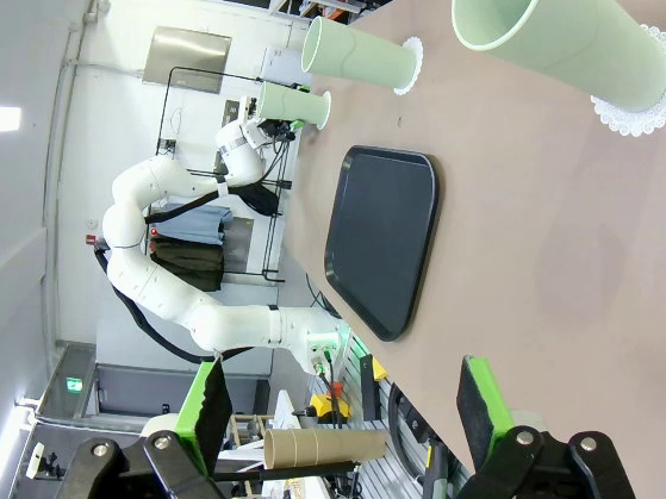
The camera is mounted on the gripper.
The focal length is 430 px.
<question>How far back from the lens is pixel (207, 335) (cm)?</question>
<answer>96.4 cm</answer>
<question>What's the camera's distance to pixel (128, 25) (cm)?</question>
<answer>350.1 cm</answer>
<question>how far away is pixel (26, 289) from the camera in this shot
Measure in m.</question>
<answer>3.061 m</answer>
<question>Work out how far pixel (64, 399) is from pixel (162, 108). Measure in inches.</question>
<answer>123.1 in</answer>
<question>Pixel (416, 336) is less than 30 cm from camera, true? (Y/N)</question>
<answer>N</answer>
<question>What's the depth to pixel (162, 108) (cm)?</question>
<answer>384.3 cm</answer>
